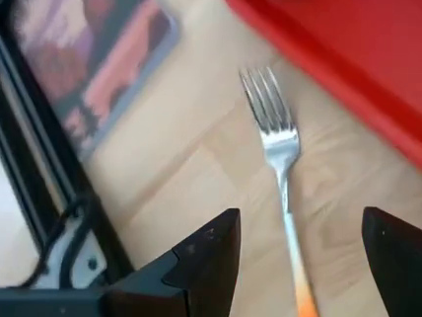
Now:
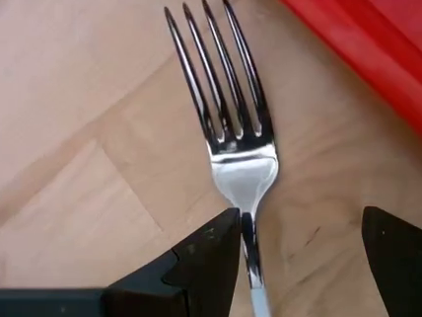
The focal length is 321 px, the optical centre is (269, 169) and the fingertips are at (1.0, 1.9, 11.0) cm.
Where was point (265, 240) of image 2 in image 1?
[292, 190]
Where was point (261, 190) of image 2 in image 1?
[290, 159]
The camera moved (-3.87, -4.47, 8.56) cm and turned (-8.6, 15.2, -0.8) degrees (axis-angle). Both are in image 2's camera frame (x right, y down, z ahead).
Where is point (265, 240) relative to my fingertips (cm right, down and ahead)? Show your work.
Same point in image 1: (292, 190)
Lens distortion: small
Without the rotation = (292, 190) rotated by (8.6, -15.2, 0.8) degrees = (206, 141)
Parallax in y = 141 − 240 = -99 px
Pixels from centre = 141 − 169 = -28 px
Depth = (focal length × move down − pixels from centre × move ahead) ÷ parallax = (321 × (-4.47) − (-28) × 8.56) ÷ (-99) = (-1434.87 − (-239.68)) ÷ (-99) = -1195.19 ÷ (-99) = 12.1 cm
Right of the camera = (x − centre x) × depth ÷ focal length = (265 − 269) × 12.1 ÷ 321 = -0.2 cm
Down from the camera = (y − centre y) × depth ÷ focal length = (240 − 169) × 12.1 ÷ 321 = 2.7 cm
Offset = (right, down, depth) − fingertips = (-0.2, 2.7, 12.1) − (1.0, 1.9, 11.0) = (-1.2, 0.8, 1.1) cm
Between the fingers? maybe
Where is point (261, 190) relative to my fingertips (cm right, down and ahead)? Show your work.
Same point in image 1: (290, 159)
Lens distortion: small
Without the rotation = (290, 159) rotated by (8.6, -15.2, 0.8) degrees = (204, 109)
Parallax in y = 109 − 190 = -81 px
Pixels from centre = 109 − 169 = -60 px
Depth = (focal length × move down − pixels from centre × move ahead) ÷ parallax = (321 × (-4.47) − (-60) × 8.56) ÷ (-81) = (-1434.87 − (-513.6)) ÷ (-81) = -921.27 ÷ (-81) = 11.4 cm
Right of the camera = (x − centre x) × depth ÷ focal length = (261 − 269) × 11.4 ÷ 321 = -0.3 cm
Down from the camera = (y − centre y) × depth ÷ focal length = (190 − 169) × 11.4 ÷ 321 = 0.7 cm
Offset = (right, down, depth) − fingertips = (-0.3, 0.7, 11.4) − (1.0, 1.9, 11.0) = (-1.3, -1.2, 0.4) cm
Between the fingers? maybe
